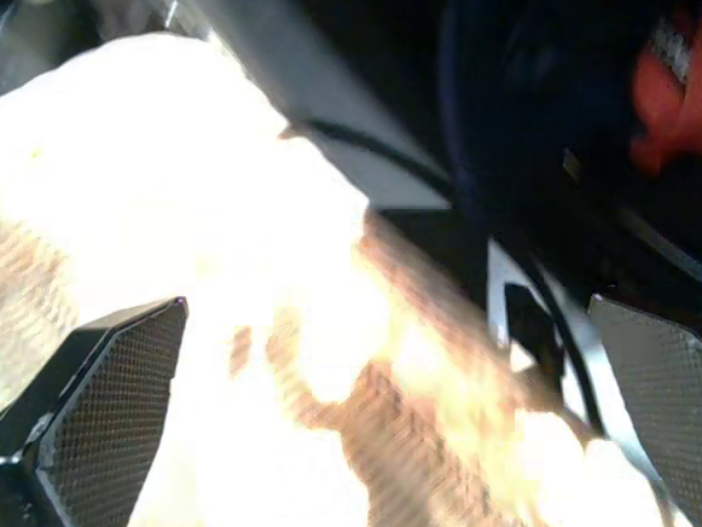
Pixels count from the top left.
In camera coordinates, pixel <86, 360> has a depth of 7.0 centimetres.
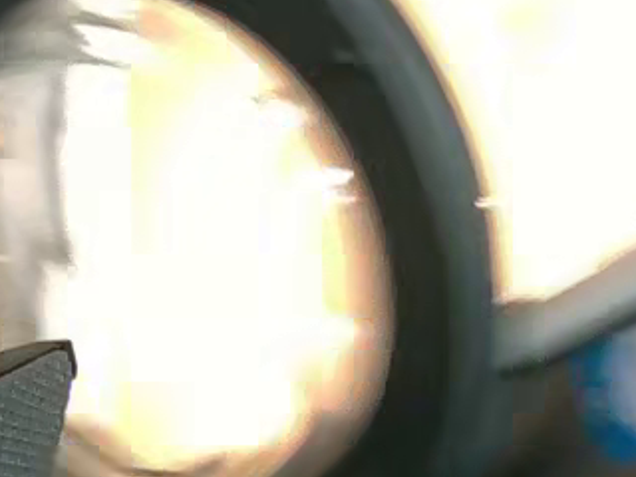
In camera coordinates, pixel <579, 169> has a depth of 41.2 centimetres.
